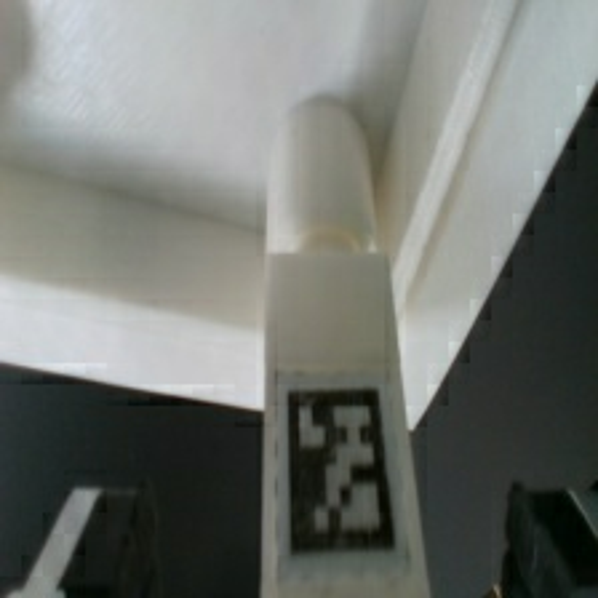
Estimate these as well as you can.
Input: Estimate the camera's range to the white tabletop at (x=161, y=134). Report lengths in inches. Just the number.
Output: 5.4
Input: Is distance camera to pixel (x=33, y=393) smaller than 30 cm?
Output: Yes
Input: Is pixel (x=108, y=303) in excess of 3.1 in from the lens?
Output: Yes
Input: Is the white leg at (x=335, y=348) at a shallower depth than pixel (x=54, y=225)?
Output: Yes
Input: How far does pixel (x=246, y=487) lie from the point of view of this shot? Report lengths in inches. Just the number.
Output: 10.0
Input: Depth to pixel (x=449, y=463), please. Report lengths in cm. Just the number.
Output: 24.4
